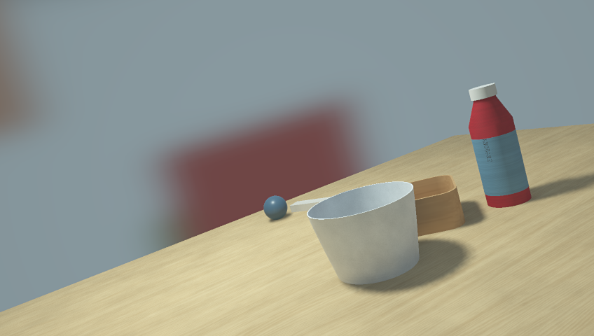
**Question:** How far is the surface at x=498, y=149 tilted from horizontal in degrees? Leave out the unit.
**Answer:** 90

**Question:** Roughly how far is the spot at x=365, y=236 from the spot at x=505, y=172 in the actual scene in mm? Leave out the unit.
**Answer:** 217

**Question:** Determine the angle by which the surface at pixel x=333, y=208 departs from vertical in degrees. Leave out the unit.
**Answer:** 9

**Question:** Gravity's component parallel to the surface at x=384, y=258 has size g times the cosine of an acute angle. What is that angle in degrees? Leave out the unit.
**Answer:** 10

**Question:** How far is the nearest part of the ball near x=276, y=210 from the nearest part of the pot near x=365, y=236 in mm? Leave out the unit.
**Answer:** 290

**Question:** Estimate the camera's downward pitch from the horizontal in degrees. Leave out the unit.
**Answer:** 7

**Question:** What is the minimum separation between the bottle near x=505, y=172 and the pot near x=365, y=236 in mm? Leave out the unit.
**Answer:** 120

